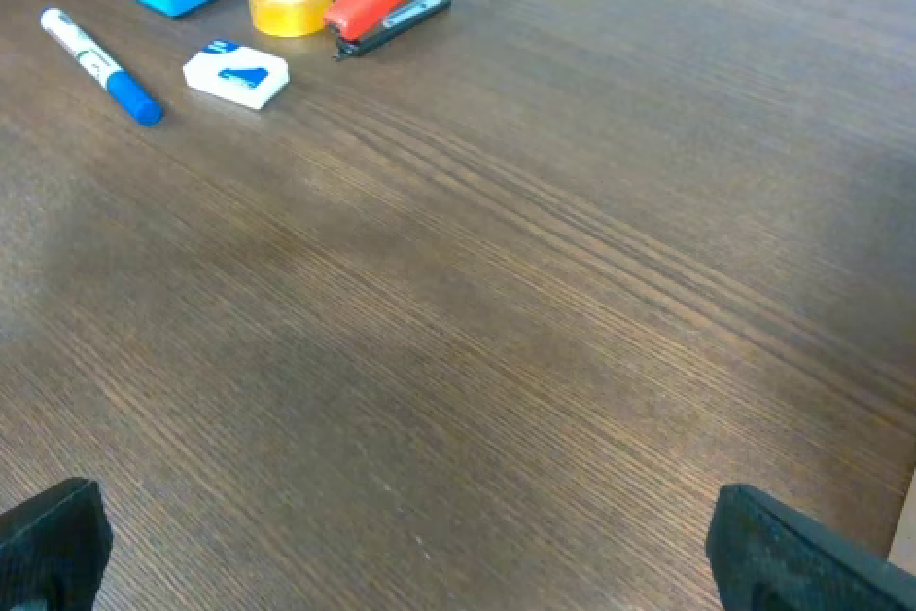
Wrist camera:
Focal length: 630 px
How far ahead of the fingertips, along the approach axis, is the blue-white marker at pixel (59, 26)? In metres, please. 0.342 m.
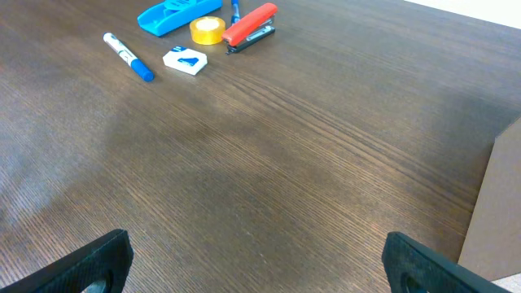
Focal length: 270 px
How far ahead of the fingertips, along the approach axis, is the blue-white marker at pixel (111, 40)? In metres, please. 0.342 m.
